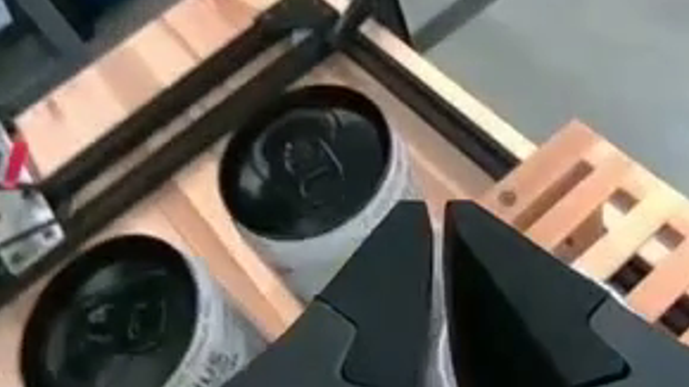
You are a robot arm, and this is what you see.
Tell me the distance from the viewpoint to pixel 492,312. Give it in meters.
0.080 meters
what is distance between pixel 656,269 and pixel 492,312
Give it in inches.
11.4 inches
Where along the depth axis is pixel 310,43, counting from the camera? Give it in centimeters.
68.2 centimeters
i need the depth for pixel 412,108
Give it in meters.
0.636 meters
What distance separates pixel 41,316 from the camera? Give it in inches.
9.1 inches
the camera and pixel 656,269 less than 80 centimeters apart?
Yes
